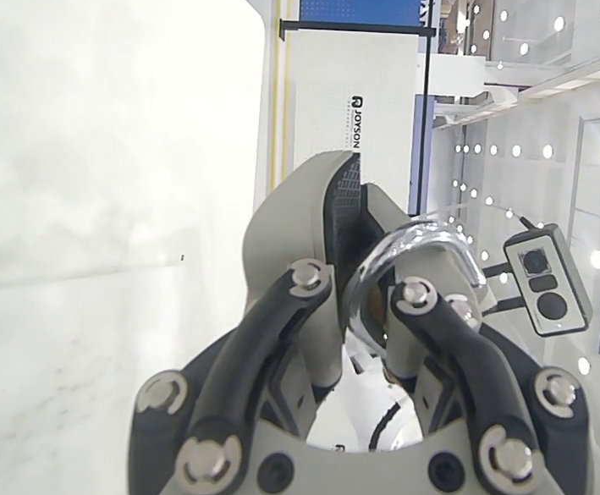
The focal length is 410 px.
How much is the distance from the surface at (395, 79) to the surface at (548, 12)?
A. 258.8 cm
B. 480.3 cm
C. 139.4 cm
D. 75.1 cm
B
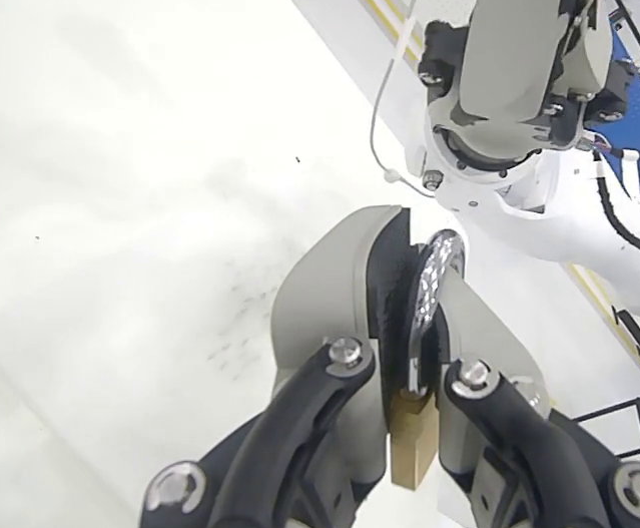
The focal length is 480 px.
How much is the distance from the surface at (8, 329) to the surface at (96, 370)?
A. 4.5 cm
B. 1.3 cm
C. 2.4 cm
A
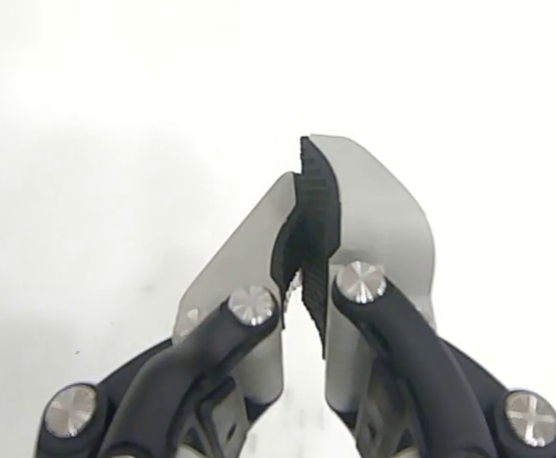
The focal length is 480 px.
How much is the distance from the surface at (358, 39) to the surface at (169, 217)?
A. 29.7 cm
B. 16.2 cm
B
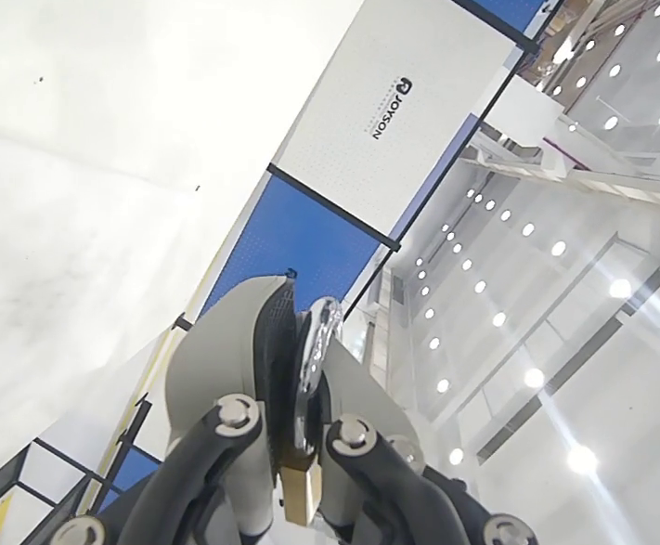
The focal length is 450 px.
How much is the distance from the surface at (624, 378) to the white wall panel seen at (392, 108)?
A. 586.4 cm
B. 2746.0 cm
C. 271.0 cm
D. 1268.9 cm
A
